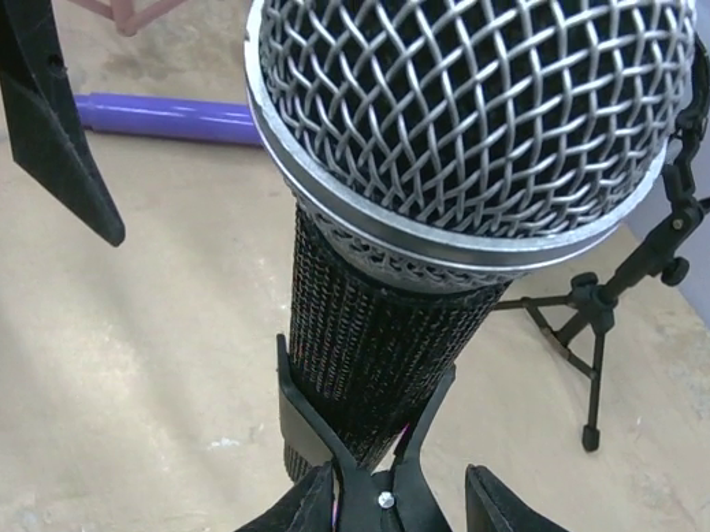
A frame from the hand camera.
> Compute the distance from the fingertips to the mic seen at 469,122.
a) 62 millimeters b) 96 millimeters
b
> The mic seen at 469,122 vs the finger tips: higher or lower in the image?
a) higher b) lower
a
